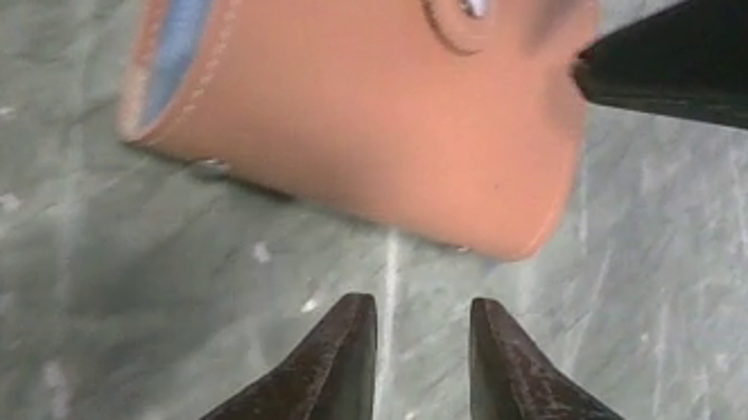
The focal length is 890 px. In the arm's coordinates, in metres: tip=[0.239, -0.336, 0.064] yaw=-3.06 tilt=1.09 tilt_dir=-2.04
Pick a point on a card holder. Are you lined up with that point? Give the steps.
Card holder: pixel (358, 41)
Where the gripper would land, going straight down: (436, 322)
Gap right in the image ≈ 0.005 m (measured parallel to the ground, though from here the point appears left of the landing spot)
Gap up in the image ≈ 0.051 m
Image right, in the arm's axes = (cos(yaw), sin(yaw)) = (cos(-3.06), sin(-3.06)) = (-0.997, -0.082)
Image up, in the arm's axes = (-sin(yaw), cos(yaw)) = (0.082, -0.997)
Move = gap right × image right + gap up × image up = 0.005 × (-0.997, -0.082) + 0.051 × (0.082, -0.997) = (-0.001, -0.051) m
Target = tip + move = (0.239, -0.336) + (-0.001, -0.051) = (0.238, -0.387) m
Distance to move = √((-0.001)² + (-0.051)²) = 0.051 m
Lined up (within 0.02 m)? 0.051 ≥ 0.02, so no
